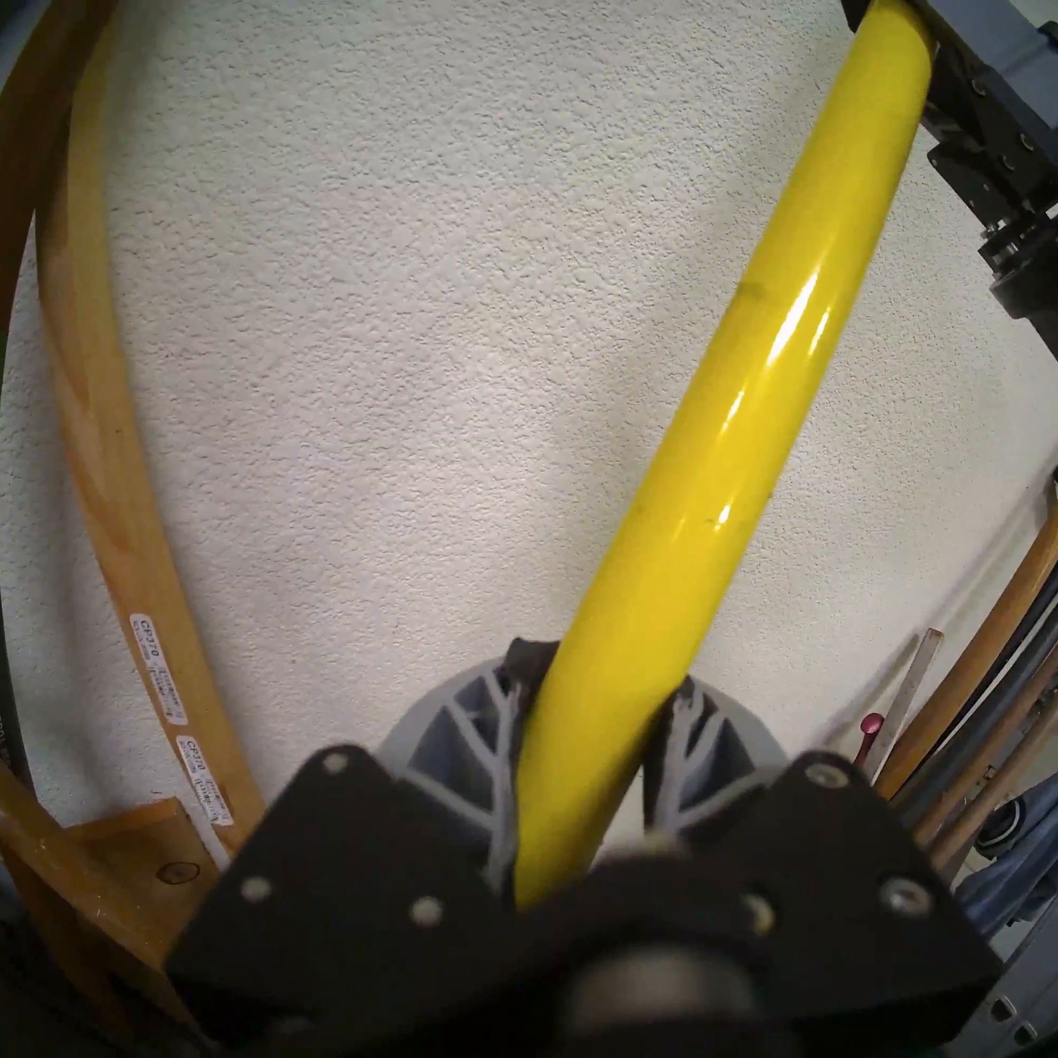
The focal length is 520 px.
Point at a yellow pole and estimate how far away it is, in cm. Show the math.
Location: (634, 637)
Edge pixels: (668, 430), (775, 482)
Apparent size = sqrt((775 - 668)**2 + (482 - 430)**2) = 119 px
Real size ~ 2.6 cm
Distance from the camera = focal length * real size / apparent size = 520 * 2.6 / 119 = 11.4 cm
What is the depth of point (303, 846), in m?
0.060
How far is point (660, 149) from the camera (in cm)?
23.7
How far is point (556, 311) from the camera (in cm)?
25.5
